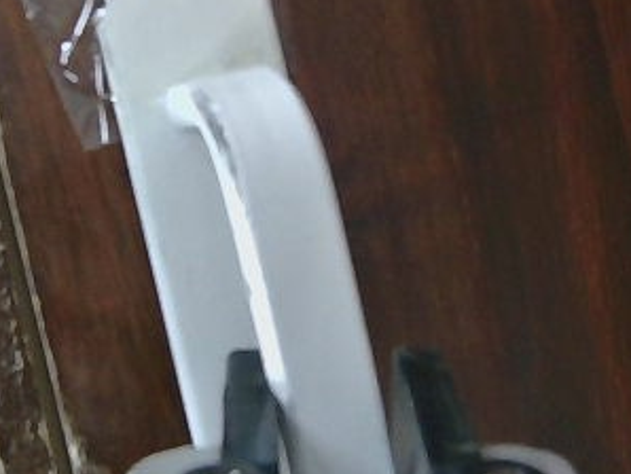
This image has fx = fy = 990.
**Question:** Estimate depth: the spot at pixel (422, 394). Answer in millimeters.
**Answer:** 139

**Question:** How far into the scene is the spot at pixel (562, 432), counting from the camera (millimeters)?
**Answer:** 242

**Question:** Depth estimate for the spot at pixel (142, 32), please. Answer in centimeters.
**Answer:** 18.2

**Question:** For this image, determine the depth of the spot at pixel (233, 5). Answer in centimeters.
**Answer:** 18.7

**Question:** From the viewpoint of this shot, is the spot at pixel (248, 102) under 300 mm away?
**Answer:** yes

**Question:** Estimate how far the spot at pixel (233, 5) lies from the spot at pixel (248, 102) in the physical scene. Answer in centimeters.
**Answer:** 4.3

